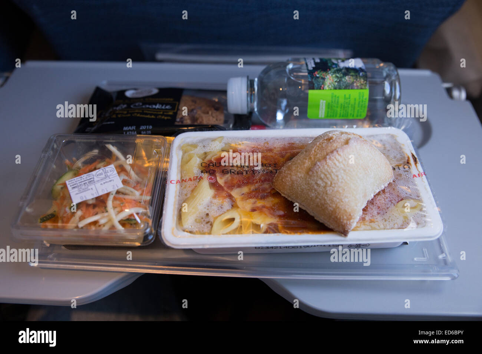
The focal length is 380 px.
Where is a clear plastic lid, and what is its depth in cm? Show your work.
Location: (94, 190)
Opposite edges: (13, 221), (165, 169)
Size in pixels = sqrt((165 - 13)^2 + (221 - 169)^2) = 161 px
Real size: about 11.2 cm
Depth = focal length * real size / size in pixels = 380 * 11.2 / 161 = 26.4 cm
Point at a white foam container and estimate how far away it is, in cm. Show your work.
Location: (294, 239)
Opposite edges: (165, 206), (436, 208)
Size in pixels = sqrt((436 - 165)^2 + (208 - 206)^2) = 271 px
Real size: about 17.5 cm
Depth = focal length * real size / size in pixels = 380 * 17.5 / 271 = 24.5 cm
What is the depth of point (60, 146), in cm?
29.7
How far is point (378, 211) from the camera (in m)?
0.255
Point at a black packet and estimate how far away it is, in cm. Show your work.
Location: (160, 113)
Opposite edges: (81, 118), (250, 115)
Size in pixels = sqrt((250 - 81)^2 + (118 - 115)^2) = 169 px
Real size: about 15.0 cm
Depth = focal length * real size / size in pixels = 380 * 15.0 / 169 = 33.7 cm
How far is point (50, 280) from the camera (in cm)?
26.4
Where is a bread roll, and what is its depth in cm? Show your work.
Location: (334, 178)
Opposite edges: (280, 192), (389, 163)
Size in pixels = sqrt((389 - 280)^2 + (192 - 163)^2) = 113 px
Real size: about 7.4 cm
Depth = focal length * real size / size in pixels = 380 * 7.4 / 113 = 24.9 cm
